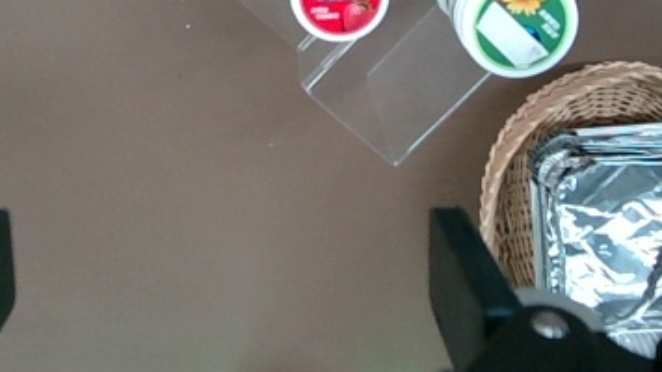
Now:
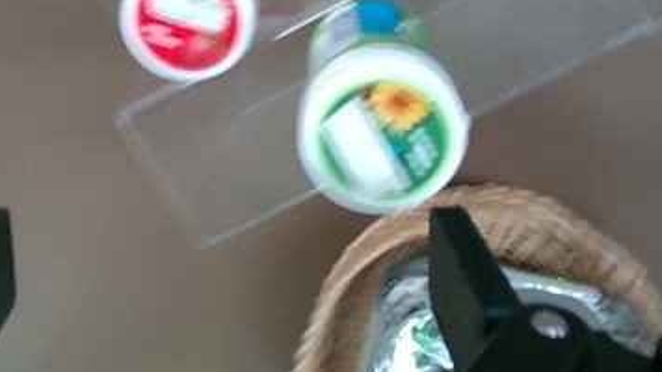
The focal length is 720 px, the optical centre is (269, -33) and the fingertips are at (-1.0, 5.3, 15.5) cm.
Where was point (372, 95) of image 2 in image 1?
out of view
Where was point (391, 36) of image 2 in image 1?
out of view
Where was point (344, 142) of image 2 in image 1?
[496, 34]
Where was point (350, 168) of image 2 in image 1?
[507, 49]
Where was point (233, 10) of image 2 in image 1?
out of view
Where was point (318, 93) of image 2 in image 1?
[467, 8]
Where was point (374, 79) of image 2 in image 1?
out of view
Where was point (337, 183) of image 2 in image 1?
[500, 64]
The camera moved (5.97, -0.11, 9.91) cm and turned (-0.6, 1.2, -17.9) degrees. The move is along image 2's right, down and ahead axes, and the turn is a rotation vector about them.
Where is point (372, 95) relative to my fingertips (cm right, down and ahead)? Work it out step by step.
Same point in image 1: out of view, so can't triangulate
Depth ≈ 23.6 cm
Right of the camera = (x - centre x) × depth / focal length = (372 - 269) × 23.6 / 720 = 3.4 cm
Down from the camera = (y - centre y) × depth / focal length = (95 - (-33)) × 23.6 / 720 = 4.2 cm
Offset = (right, down, depth) - fingertips = (3.4, 4.2, 23.6) - (-1.0, 5.3, 15.5) = (4.4, -1.1, 8.1) cm
Would closing now pinch that exact spot? no
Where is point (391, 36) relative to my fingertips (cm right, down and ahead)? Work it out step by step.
Same point in image 1: out of view, so can't triangulate
Depth ≈ 26.8 cm
Right of the camera = (x - centre x) × depth / focal length = (391 - 269) × 26.8 / 720 = 4.5 cm
Down from the camera = (y - centre y) × depth / focal length = (36 - (-33)) × 26.8 / 720 = 2.6 cm
Offset = (right, down, depth) - fingertips = (4.5, 2.6, 26.8) - (-1.0, 5.3, 15.5) = (5.5, -2.7, 11.3) cm
Would closing now pinch that exact spot? no
